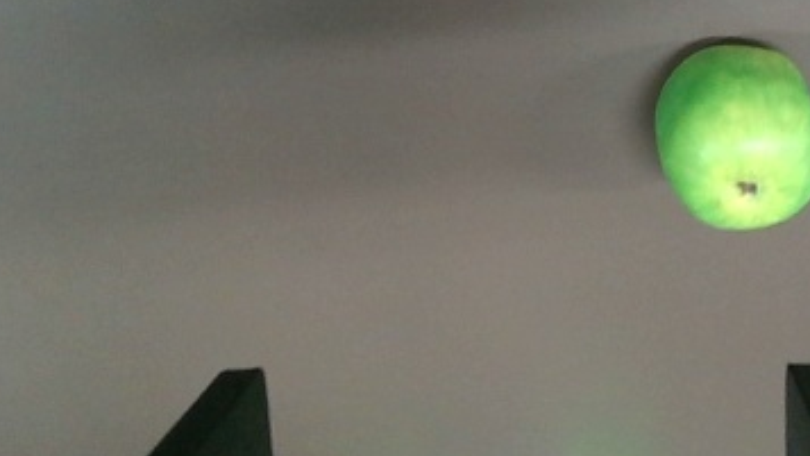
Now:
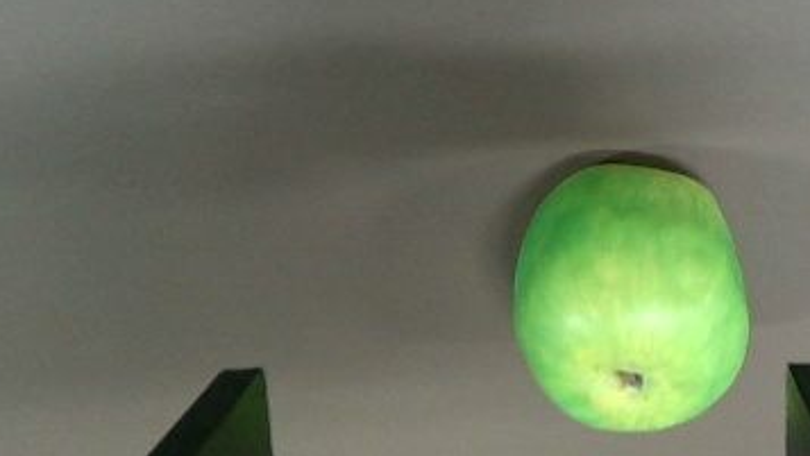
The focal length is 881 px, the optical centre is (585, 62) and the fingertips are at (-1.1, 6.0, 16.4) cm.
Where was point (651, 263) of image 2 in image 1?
[762, 105]
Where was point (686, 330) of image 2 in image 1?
[787, 149]
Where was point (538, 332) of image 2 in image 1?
[684, 157]
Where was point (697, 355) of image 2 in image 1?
[796, 166]
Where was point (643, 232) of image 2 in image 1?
[754, 85]
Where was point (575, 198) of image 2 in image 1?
[700, 68]
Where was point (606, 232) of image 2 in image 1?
[728, 87]
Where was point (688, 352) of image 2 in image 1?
[790, 164]
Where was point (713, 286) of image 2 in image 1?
[804, 121]
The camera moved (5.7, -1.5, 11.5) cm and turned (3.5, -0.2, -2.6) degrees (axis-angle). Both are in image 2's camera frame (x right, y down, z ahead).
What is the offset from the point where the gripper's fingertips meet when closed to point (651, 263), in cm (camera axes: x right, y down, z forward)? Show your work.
Same point in image 1: (762, 105)
Lens distortion: small
Corrected for the turn = (762, 105) rotated by (-3.5, 0.2, 2.6) degrees = (763, 167)
Shift in x = 763 - 651 = 112 px
Pixels from centre = 763 - 585 = 178 px
Depth = (focal length * move right - pixels from centre * move ahead) / shift = (881 * 5.7 - 178 * 11.5) / 112 = (5021.7 - 2047) / 112 = 2974.7 / 112 = 26.6 cm
Right of the camera = (x - centre x) * depth / focal length = (651 - 585) * 26.6 / 881 = 2.0 cm
Down from the camera = (y - centre y) * depth / focal length = (263 - 62) * 26.6 / 881 = 6.1 cm
From the fingertips = (right, down, depth) - fingertips = (2.0, 6.1, 26.6) - (-1.1, 6.0, 16.4) = (3.1, 0.1, 10.2) cm
Between the fingers? no
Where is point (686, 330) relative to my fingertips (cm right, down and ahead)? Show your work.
Same point in image 1: (787, 149)
Lens distortion: small
Corrected for the turn = (787, 149) rotated by (-3.5, 0.2, 2.6) degrees = (787, 213)
Shift in y = 213 - 330 = -117 px
Pixels from centre = 213 - 62 = 151 px
Depth = (focal length * move down - pixels from centre * move ahead) / shift = (881 * (-1.5) - 151 * 11.5) / (-117) = (-1321.5 - 1736.5) / (-117) = -3058 / (-117) = 26.1 cm
Right of the camera = (x - centre x) * depth / focal length = (686 - 585) * 26.1 / 881 = 3.0 cm
Down from the camera = (y - centre y) * depth / focal length = (330 - 62) * 26.1 / 881 = 7.9 cm
From the fingertips = (right, down, depth) - fingertips = (3.0, 7.9, 26.1) - (-1.1, 6.0, 16.4) = (4.1, 1.9, 9.7) cm
Between the fingers? no
